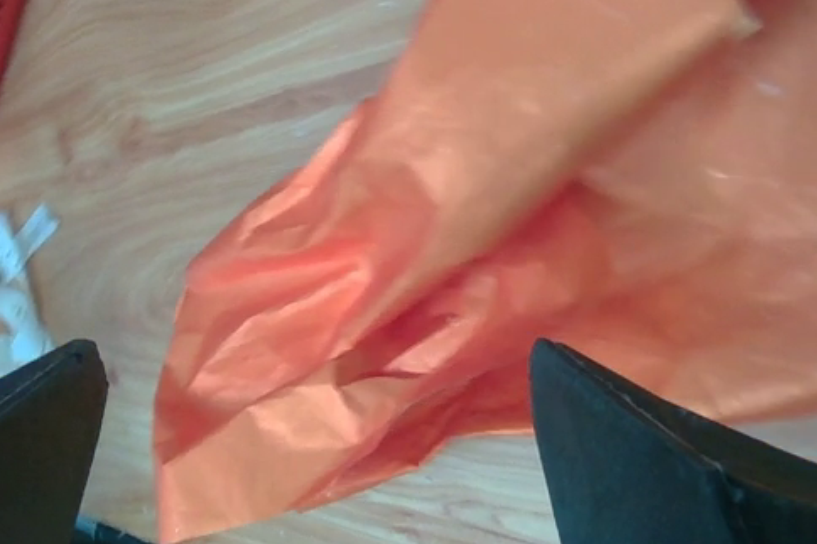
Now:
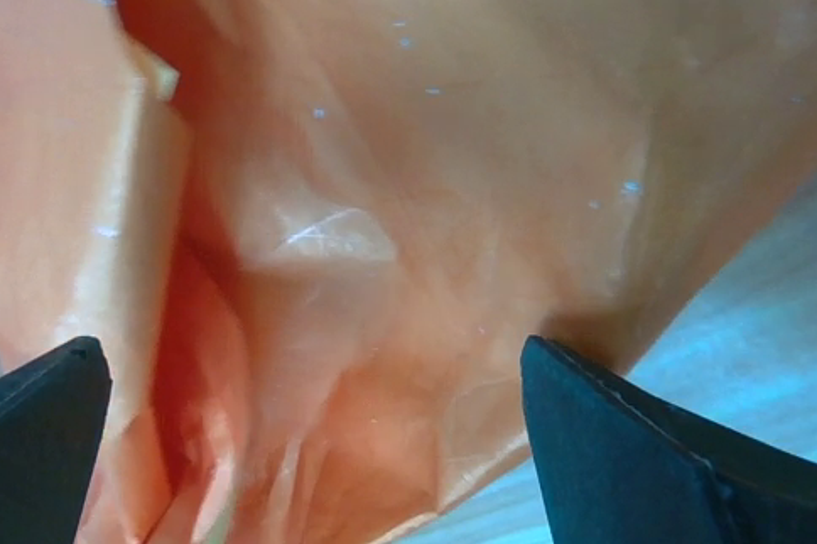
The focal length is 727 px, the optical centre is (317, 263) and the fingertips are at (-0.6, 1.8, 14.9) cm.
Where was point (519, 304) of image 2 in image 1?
out of view
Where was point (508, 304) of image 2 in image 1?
[808, 309]
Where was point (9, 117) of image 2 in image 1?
out of view
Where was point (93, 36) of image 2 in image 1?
out of view
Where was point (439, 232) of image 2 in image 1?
[788, 228]
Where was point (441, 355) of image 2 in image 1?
[706, 318]
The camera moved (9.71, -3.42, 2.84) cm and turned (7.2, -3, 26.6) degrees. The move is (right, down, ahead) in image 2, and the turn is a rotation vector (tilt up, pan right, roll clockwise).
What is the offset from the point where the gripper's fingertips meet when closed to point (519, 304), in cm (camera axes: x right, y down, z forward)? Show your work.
Same point in image 1: out of view, so can't triangulate
Depth ≈ 15.4 cm
Right of the camera = (x − centre x) × depth ÷ focal length = (519 − 317) × 15.4 ÷ 727 = 4.3 cm
Down from the camera = (y − centre y) × depth ÷ focal length = (304 − 263) × 15.4 ÷ 727 = 0.9 cm
Offset = (right, down, depth) − fingertips = (4.3, 0.9, 15.4) − (-0.6, 1.8, 14.9) = (4.9, -0.9, 0.5) cm
Between the fingers? maybe
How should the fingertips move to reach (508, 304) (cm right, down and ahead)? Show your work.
Same point in image 1: (808, 309)
Lens distortion: small
Corrected for the turn = (808, 309) rotated by (-7.2, 3, -26.6) degrees = (850, 159)
Shift in x = 850 − 508 = 342 px
Pixels from centre = 850 − 317 = 533 px
Depth = (focal length × move right − pixels from centre × move ahead) ÷ shift = (727 × 9.71 − 533 × 2.84) ÷ 342 = (7059.17 − 1513.72) ÷ 342 = 5545.45 ÷ 342 = 16.2 cm
Right of the camera = (x − centre x) × depth ÷ focal length = (508 − 317) × 16.2 ÷ 727 = 4.3 cm
Down from the camera = (y − centre y) × depth ÷ focal length = (304 − 263) × 16.2 ÷ 727 = 0.9 cm
Offset = (right, down, depth) − fingertips = (4.3, 0.9, 16.2) − (-0.6, 1.8, 14.9) = (4.9, -0.9, 1.3) cm
Between the fingers? maybe
